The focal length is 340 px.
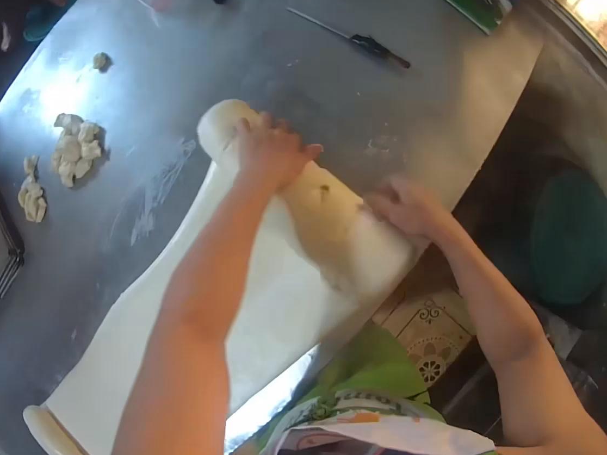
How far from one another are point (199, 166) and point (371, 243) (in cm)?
36.2

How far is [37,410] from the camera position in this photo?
0.58 m

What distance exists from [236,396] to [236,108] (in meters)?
0.53

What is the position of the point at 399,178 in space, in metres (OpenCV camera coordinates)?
(0.169, -0.084, 0.566)

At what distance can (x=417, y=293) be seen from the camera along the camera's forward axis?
1415 mm

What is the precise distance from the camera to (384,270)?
1.539 ft

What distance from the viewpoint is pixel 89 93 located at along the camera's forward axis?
0.64 m

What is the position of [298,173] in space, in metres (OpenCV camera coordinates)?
(-0.007, -0.085, 0.519)

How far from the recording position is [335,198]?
0.52 m

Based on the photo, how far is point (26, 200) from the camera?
1.995 ft

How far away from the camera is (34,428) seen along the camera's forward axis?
54.5 cm

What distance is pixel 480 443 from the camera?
217mm

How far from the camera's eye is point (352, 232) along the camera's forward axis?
1.639 feet

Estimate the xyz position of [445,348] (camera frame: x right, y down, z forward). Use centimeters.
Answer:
(68.4, 57.9, 142.2)
